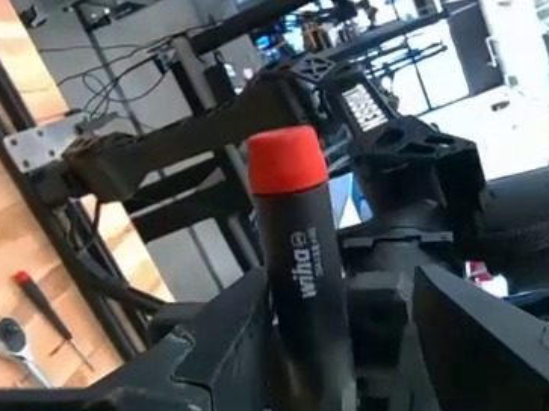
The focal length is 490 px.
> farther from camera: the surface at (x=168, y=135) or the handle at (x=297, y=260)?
surface at (x=168, y=135)
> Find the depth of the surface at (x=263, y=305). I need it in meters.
0.095
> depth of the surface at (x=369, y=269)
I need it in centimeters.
21.0
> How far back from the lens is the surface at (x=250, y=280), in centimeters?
9.3
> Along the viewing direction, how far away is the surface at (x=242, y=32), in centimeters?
116.6
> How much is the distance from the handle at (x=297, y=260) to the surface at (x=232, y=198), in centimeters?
113.8
